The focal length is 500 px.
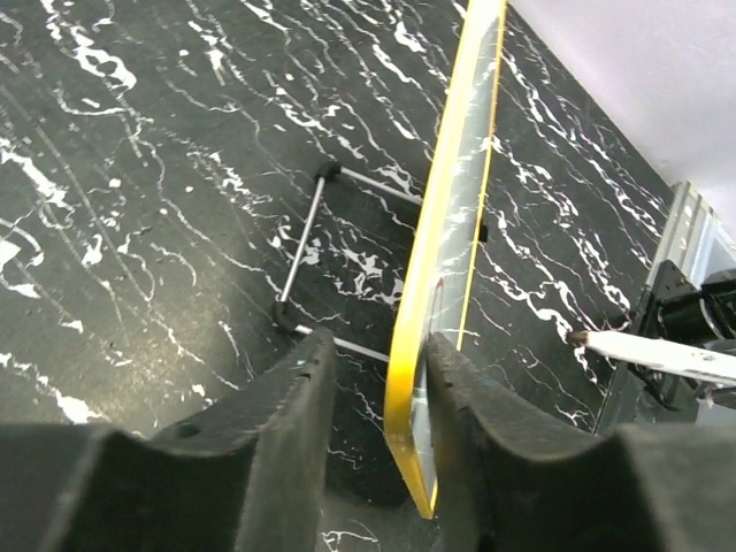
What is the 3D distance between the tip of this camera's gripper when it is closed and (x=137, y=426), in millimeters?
220

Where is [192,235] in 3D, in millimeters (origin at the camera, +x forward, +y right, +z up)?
(360, -125, 29)

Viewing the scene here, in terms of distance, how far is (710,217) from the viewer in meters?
0.750

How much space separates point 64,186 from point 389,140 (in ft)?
0.911

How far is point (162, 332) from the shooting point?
32.7 cm

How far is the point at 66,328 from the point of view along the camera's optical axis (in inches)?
11.92

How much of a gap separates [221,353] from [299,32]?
32.0 centimetres

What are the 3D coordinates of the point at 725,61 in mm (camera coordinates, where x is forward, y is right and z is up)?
(621, 462, 277)

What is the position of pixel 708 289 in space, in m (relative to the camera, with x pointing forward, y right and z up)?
(0.525, 0.373, -0.014)

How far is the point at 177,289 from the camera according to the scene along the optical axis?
34.1 cm

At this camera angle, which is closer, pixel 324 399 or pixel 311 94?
pixel 324 399

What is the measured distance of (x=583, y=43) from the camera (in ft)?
2.284

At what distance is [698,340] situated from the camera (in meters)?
0.550

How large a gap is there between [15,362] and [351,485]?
221 millimetres

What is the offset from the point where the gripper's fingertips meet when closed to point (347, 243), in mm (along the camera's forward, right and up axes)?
(270, -19, 47)

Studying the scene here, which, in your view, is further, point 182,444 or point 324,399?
point 324,399

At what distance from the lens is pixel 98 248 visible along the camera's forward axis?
327 mm

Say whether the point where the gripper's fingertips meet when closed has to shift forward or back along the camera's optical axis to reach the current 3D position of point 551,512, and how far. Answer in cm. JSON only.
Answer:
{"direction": "back", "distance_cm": 10.0}

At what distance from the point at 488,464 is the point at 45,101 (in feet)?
1.285

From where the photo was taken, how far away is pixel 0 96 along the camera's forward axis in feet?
1.090

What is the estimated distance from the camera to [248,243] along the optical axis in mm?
377

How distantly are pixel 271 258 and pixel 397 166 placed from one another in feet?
0.546

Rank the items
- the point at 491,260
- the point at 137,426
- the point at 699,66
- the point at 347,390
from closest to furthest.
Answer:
the point at 137,426 → the point at 347,390 → the point at 491,260 → the point at 699,66

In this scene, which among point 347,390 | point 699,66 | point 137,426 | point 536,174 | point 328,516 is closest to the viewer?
point 137,426

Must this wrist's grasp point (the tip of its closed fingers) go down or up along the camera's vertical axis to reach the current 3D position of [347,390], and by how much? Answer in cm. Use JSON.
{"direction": "down", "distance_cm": 6.7}

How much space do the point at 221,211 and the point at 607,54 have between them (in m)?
0.607

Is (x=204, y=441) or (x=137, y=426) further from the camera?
(x=137, y=426)
